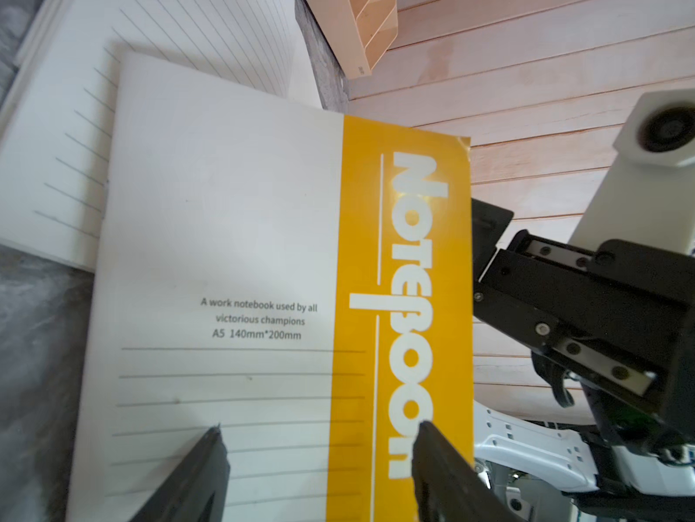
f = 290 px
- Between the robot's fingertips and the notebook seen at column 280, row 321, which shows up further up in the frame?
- the notebook seen at column 280, row 321
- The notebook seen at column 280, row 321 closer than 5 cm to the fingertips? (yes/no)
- yes
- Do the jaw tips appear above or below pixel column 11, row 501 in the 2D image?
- above
